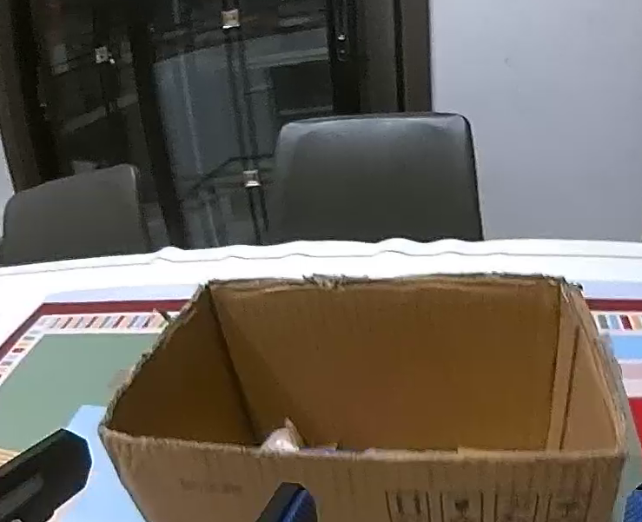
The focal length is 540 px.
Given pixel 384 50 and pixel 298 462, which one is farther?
pixel 384 50

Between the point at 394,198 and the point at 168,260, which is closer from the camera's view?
the point at 168,260

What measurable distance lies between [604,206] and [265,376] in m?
1.26

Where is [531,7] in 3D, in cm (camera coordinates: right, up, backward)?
(46.3, 64.1, -113.9)

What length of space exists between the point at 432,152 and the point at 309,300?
2.134 ft

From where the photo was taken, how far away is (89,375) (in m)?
0.55

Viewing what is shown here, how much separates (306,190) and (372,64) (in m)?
0.62

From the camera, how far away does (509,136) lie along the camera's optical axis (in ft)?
4.29

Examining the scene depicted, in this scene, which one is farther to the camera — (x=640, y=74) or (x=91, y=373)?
(x=640, y=74)

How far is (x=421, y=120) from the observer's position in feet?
3.04

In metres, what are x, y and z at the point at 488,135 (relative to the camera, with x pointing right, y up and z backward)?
(0.418, 0.336, -1.321)

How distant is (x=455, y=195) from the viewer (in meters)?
0.90

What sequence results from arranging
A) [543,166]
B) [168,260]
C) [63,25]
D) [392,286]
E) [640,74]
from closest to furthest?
[392,286], [168,260], [640,74], [543,166], [63,25]

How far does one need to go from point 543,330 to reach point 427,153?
66.0 cm

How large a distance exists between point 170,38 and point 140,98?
8.53 inches

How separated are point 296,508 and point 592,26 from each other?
4.443 ft

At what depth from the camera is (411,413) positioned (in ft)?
1.15

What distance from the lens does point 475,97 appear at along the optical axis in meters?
1.29

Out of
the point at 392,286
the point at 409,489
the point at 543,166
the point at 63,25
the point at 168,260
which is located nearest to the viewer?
the point at 409,489

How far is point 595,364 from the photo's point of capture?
22.3 cm

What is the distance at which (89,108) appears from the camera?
5.921 ft

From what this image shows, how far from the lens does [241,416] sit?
15.02 inches

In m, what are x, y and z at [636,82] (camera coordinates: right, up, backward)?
(0.754, 0.485, -1.137)
